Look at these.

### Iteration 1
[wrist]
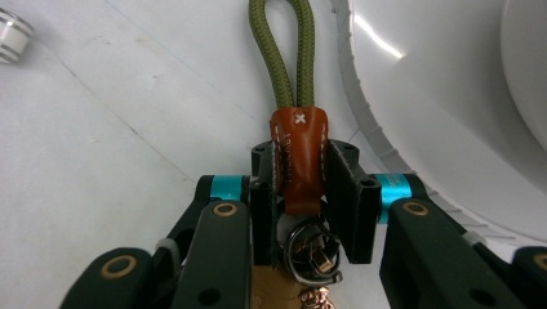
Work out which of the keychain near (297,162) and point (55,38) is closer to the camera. The closer one is the keychain near (297,162).

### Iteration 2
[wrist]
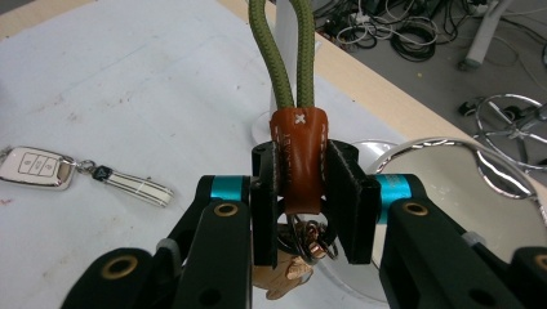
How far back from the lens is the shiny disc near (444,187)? 22.2cm.
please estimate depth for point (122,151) Approximately 30.9cm.
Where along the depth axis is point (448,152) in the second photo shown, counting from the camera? 20.8cm.

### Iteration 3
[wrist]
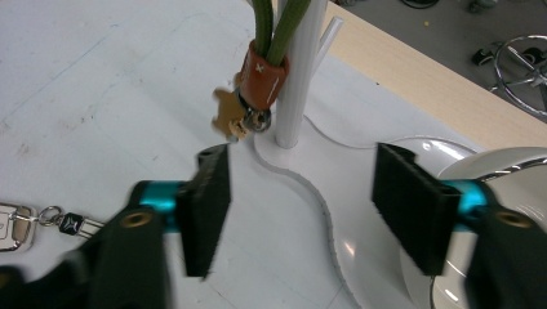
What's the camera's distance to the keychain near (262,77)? Roughly 13.1cm.

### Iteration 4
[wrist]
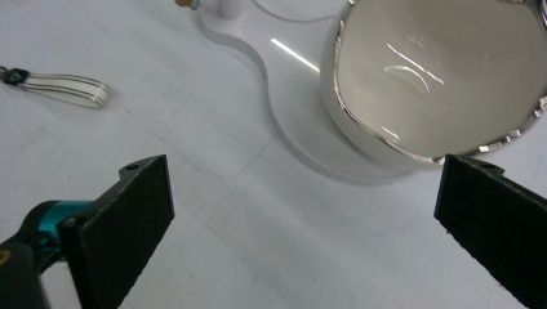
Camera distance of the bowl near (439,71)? Approximately 20.1cm.

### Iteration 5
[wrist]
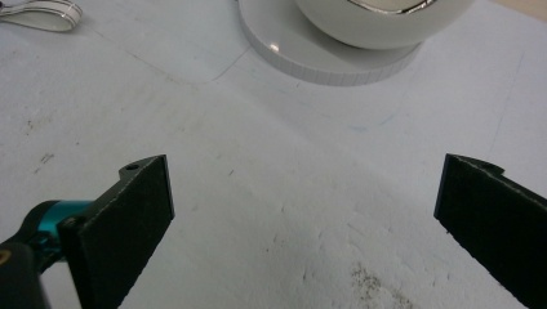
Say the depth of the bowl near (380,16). Roughly 16.1cm.
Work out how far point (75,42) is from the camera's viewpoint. 23.2cm from the camera.
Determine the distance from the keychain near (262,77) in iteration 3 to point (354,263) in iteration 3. About 15.8cm, straight-line.
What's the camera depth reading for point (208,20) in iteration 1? It's 12.8cm away.
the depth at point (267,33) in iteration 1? Maybe 10.2cm.
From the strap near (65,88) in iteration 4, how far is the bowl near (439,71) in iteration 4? Estimated: 28.4cm.
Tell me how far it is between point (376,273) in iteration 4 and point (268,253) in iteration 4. ~8.0cm
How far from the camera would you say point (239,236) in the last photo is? About 17.5cm from the camera.
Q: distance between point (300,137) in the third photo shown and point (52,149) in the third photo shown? roughly 22.8cm
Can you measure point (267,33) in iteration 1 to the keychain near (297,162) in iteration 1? Straight line: 5.1cm.
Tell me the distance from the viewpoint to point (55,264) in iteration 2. Roughly 25.4cm.
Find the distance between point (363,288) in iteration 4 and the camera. Close to 20.1cm.
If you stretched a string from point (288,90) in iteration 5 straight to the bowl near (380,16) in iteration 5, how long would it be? They're about 8.2cm apart.
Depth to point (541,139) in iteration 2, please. 98.8cm or so.
